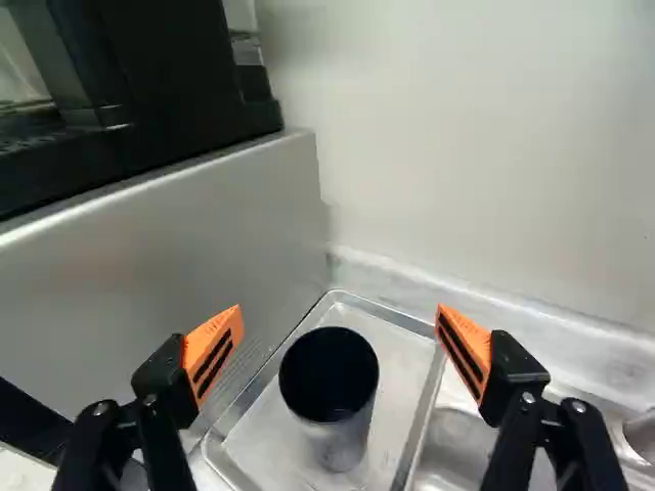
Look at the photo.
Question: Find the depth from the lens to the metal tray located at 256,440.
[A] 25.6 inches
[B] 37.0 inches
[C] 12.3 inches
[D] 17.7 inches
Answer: C

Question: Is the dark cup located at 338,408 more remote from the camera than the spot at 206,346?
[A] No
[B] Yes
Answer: B

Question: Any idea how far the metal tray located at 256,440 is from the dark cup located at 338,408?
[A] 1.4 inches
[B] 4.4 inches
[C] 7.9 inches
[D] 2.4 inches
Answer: B

